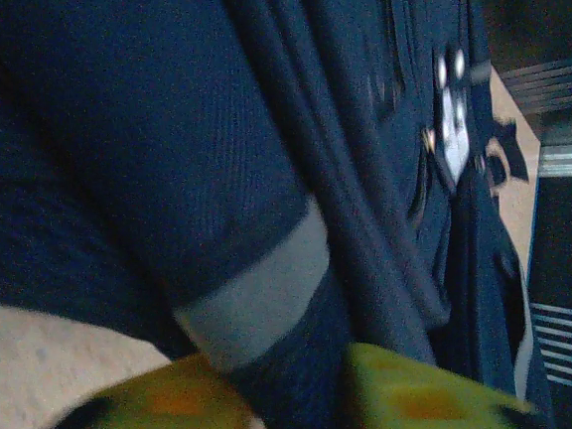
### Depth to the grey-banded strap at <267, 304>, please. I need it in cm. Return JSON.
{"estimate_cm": 6.8}

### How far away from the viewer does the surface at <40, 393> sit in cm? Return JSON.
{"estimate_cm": 13.6}

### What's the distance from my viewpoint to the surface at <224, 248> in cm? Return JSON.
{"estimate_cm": 6.6}

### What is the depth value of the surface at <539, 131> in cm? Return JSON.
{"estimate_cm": 60.4}

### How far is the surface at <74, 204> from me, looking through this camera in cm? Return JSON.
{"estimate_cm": 6.4}

